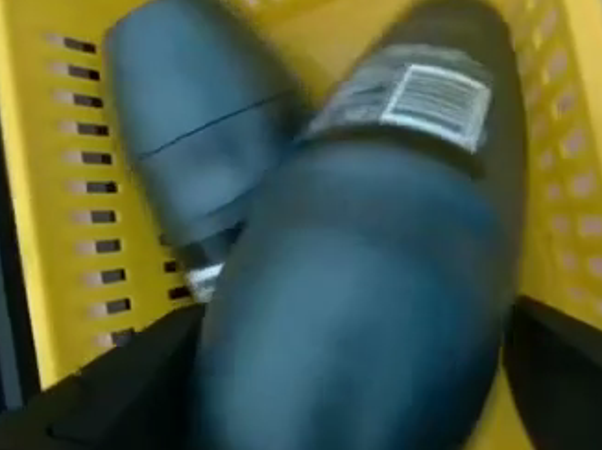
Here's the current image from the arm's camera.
[request] How should the jaws travel relative to themselves to get to the dark grey mini bottle at pixel (348,299) (centimeters)?
[reply] 0.4 cm to the left, 1.9 cm up and 2.9 cm back in the hand's frame.
